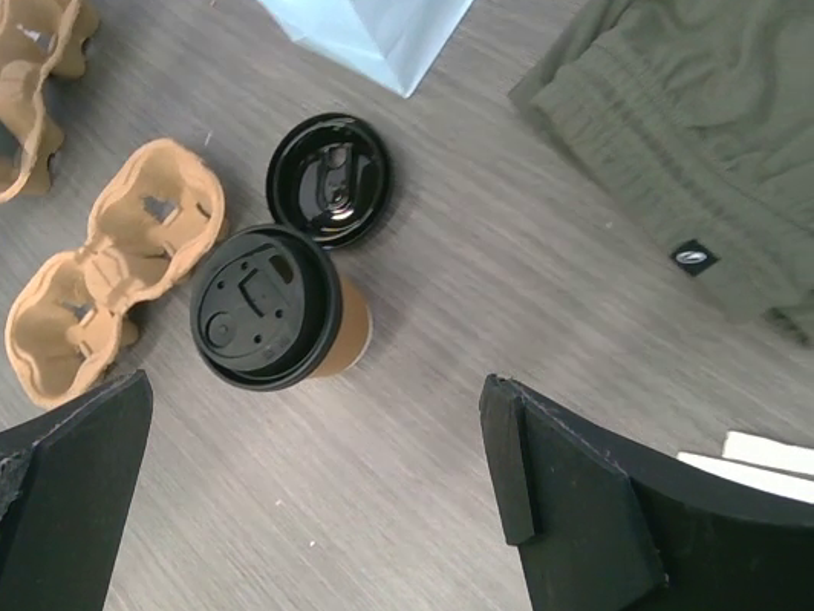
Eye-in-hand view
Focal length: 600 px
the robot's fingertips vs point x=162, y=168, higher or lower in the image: lower
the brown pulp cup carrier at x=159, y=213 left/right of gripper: left
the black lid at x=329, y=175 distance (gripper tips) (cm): 28.0
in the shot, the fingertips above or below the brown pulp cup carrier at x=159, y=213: below
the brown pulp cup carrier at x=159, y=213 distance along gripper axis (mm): 285
